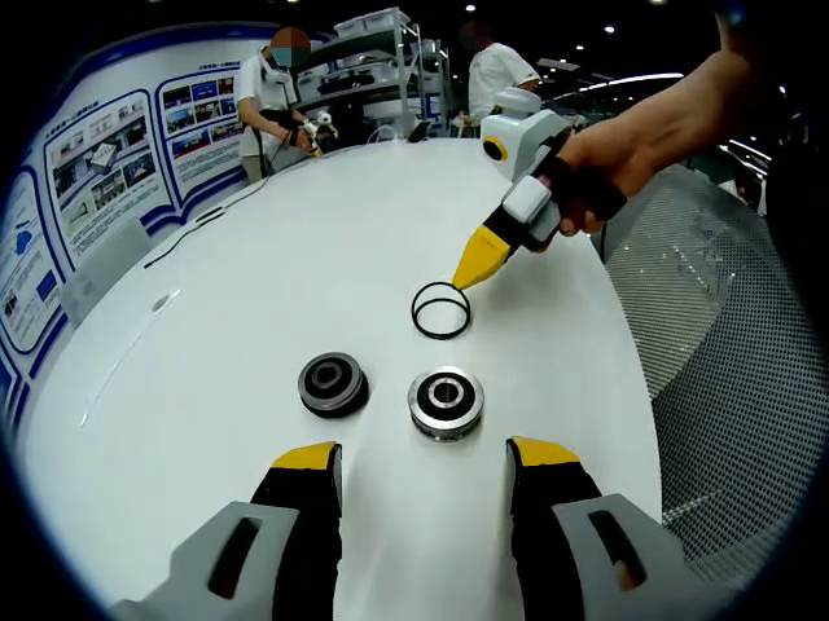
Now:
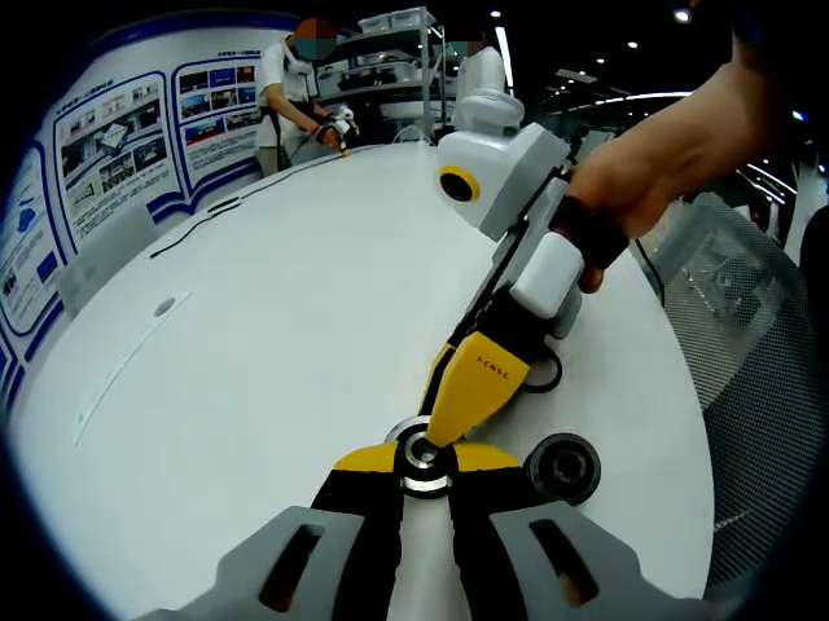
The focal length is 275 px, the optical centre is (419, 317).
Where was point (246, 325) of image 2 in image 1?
[225, 307]
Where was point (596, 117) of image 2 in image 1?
[580, 104]
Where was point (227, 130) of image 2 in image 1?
[212, 141]
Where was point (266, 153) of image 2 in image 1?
[249, 162]
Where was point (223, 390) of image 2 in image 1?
[204, 355]
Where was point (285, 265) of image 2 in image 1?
[259, 260]
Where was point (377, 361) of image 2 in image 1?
[316, 322]
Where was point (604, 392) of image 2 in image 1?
[514, 340]
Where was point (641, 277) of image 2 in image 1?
[585, 243]
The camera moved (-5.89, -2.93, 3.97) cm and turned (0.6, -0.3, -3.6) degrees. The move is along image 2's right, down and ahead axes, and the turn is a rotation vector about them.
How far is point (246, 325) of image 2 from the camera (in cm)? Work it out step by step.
In image 1: (225, 307)
Lens distortion: too large to triangulate
Depth ≈ 22.1 cm
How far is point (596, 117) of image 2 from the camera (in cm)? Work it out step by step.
In image 1: (580, 104)
Lens distortion: too large to triangulate
Depth ≈ 287.4 cm
